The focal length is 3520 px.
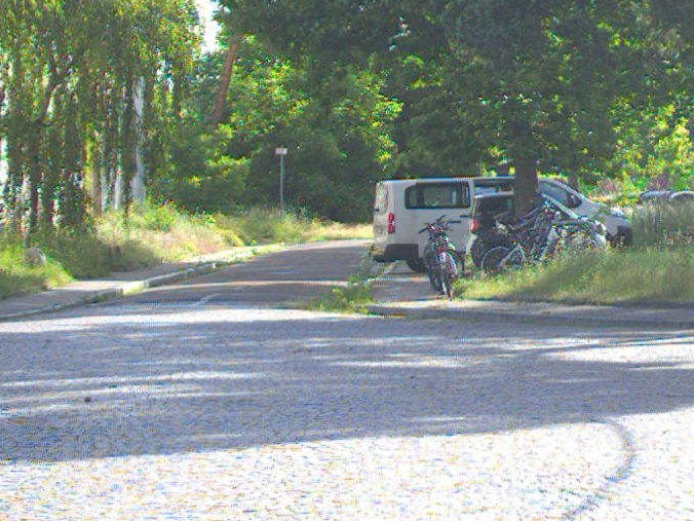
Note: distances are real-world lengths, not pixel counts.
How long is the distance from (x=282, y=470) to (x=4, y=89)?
2136 inches

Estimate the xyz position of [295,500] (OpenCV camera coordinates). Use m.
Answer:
(-0.25, 1.17, 17.33)

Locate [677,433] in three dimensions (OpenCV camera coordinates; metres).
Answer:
(2.03, 1.05, 21.57)

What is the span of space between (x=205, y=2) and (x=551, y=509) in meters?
55.6

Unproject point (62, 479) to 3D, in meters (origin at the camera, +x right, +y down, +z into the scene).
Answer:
(-1.51, 1.16, 18.83)

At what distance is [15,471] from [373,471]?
6.88ft

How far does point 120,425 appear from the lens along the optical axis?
23233 mm

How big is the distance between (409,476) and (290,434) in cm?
337

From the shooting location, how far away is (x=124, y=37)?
71376 mm

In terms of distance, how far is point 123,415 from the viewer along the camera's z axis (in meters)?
24.3

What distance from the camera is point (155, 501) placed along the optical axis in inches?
690

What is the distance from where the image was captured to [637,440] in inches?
834

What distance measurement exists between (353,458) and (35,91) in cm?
5232

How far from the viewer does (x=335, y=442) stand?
68.0 ft

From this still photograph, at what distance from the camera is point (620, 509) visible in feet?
54.5

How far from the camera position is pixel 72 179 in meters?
72.9

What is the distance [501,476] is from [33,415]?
6.93 m

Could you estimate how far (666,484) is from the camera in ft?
59.1
